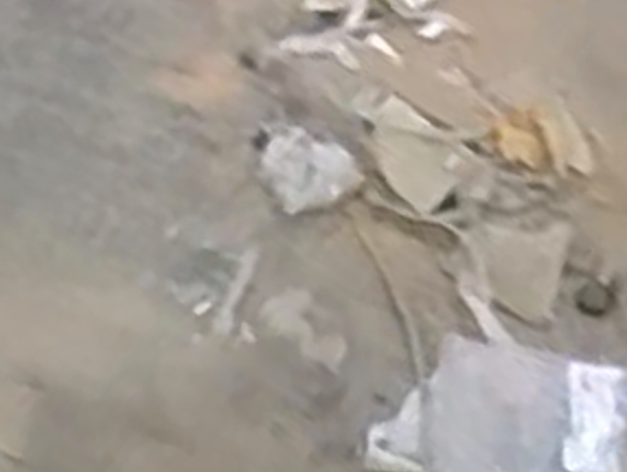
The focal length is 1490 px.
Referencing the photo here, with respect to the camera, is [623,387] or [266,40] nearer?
[623,387]

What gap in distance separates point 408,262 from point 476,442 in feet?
0.717

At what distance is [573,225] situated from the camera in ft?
4.945

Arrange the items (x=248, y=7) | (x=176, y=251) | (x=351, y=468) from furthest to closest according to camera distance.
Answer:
(x=248, y=7)
(x=176, y=251)
(x=351, y=468)

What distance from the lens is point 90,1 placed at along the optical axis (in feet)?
5.389

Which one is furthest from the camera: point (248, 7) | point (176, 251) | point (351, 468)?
point (248, 7)

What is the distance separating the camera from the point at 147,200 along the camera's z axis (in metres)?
1.504

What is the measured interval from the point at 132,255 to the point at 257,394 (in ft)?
0.657

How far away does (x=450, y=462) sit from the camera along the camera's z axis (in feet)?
4.331

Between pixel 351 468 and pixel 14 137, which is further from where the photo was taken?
pixel 14 137

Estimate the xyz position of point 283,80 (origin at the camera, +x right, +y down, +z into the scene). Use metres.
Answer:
(-0.031, -0.165, 1.571)

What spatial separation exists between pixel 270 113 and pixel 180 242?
179mm

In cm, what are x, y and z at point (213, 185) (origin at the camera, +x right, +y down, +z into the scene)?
(-10.1, -5.1, 151.0)

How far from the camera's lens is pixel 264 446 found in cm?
134.3

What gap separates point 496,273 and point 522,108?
19.4 cm

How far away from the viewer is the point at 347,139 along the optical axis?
1.498 metres

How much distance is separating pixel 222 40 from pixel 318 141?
0.190 meters

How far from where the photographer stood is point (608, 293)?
4.819 feet

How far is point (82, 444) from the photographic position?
4.367 ft

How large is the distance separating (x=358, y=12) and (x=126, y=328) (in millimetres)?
472

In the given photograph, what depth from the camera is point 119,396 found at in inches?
53.46

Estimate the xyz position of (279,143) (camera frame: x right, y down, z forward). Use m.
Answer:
(-0.035, -0.094, 1.519)

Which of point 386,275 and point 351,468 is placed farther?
point 386,275
